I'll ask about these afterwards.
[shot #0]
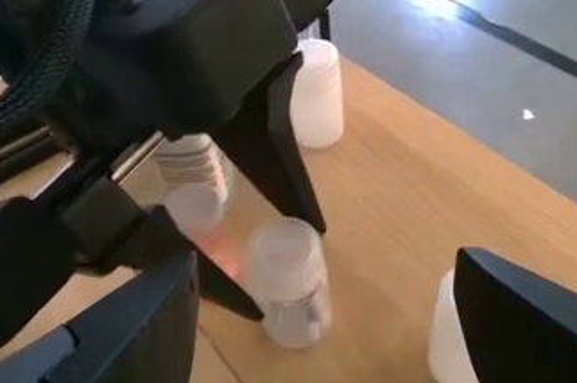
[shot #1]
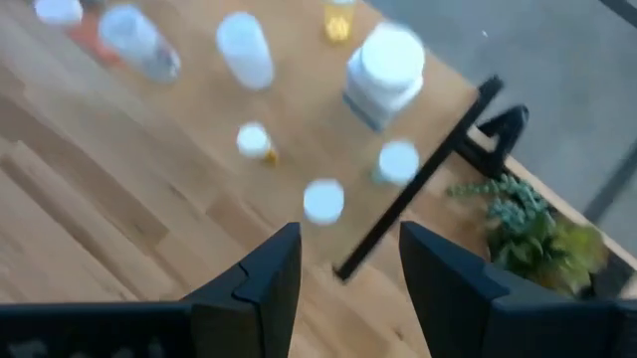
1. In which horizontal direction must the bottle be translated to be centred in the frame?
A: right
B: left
A
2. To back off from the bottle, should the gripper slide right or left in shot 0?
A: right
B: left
A
